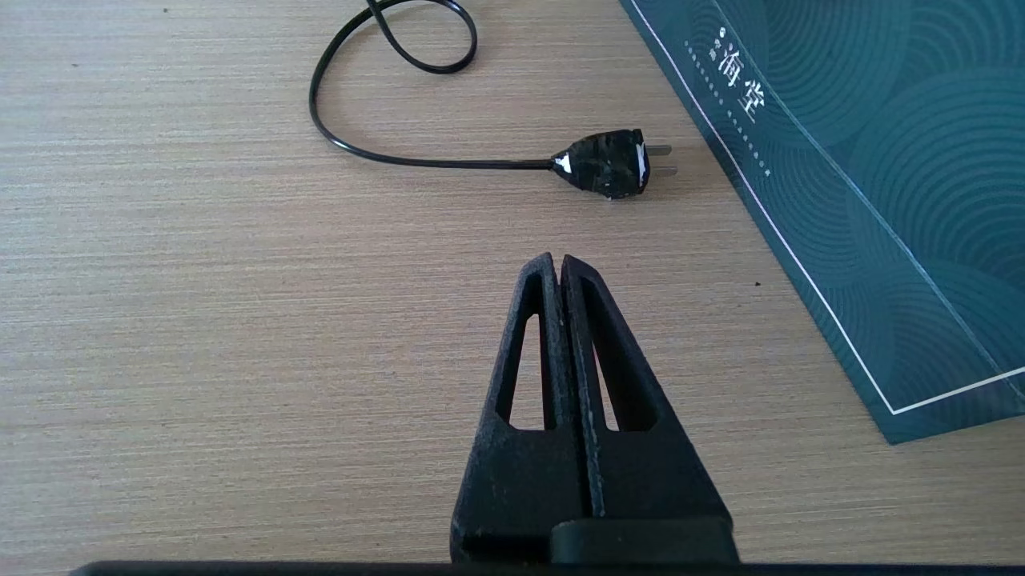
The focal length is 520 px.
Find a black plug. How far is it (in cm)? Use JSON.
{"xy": [603, 165], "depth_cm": 25.5}
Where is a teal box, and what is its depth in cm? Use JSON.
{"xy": [852, 97], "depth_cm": 20.4}
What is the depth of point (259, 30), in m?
0.306
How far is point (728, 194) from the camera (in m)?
0.280
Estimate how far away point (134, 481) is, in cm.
20.2
